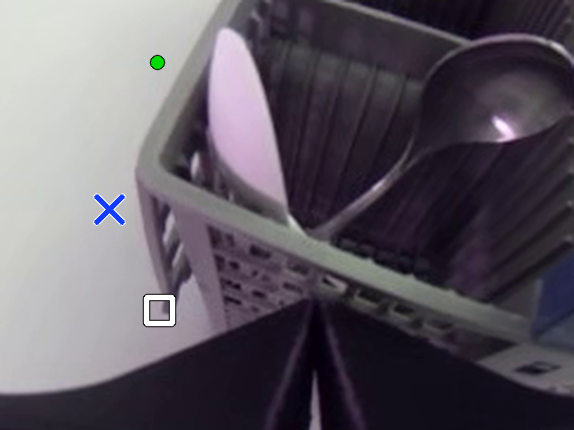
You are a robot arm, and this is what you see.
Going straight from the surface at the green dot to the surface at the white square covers 115 millimetres.
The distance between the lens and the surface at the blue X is 203 millimetres.
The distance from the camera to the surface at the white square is 188 millimetres.
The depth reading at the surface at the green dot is 235 millimetres.
